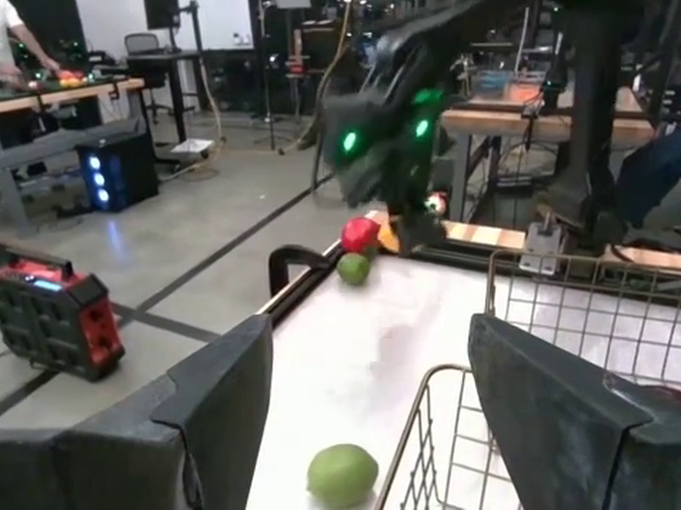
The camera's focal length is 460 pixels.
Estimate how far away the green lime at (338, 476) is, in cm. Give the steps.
Real size: about 5.9 cm
Edge pixels: (307, 476), (377, 476)
Size in the image = 377 - 307 = 70 px
Distance from the camera = focal length * real size / size in the image = 460 * 5.9 / 70 = 38.8 cm
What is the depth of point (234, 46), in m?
4.92
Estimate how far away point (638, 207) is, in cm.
218.8
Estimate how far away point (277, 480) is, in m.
0.42
